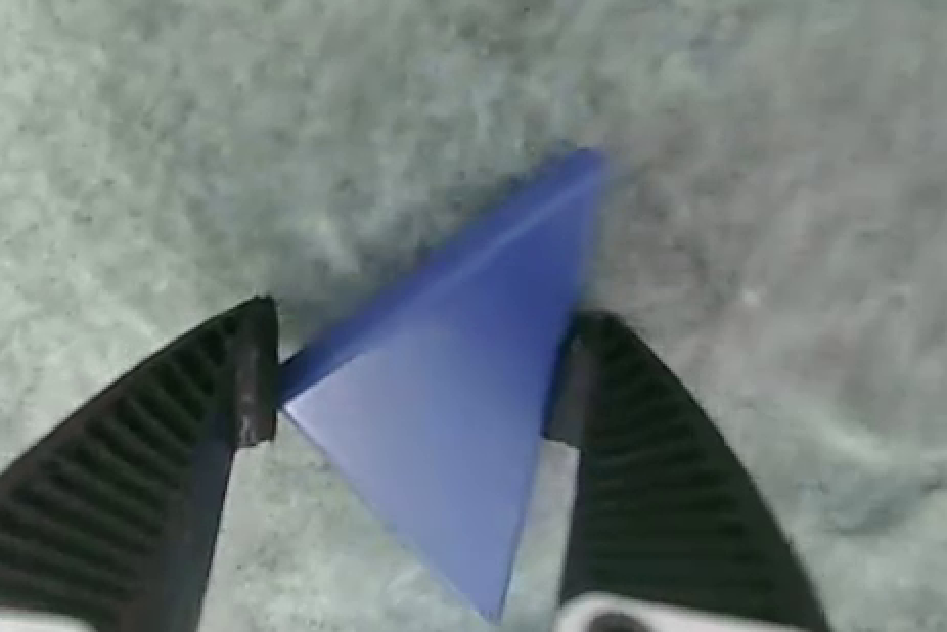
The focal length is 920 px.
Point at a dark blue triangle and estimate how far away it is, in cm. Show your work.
Position in the image: (465, 356)
Edges: (324, 333), (551, 386)
Apparent span = sqrt((551 - 324)^2 + (386 - 333)^2) = 233 px
Physical span ≈ 3.4 cm
Distance = focal length * physical span / apparent span = 920 * 3.4 / 233 = 13.4 cm
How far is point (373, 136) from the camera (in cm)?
13.1
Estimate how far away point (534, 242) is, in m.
0.125
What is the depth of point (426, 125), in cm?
13.0
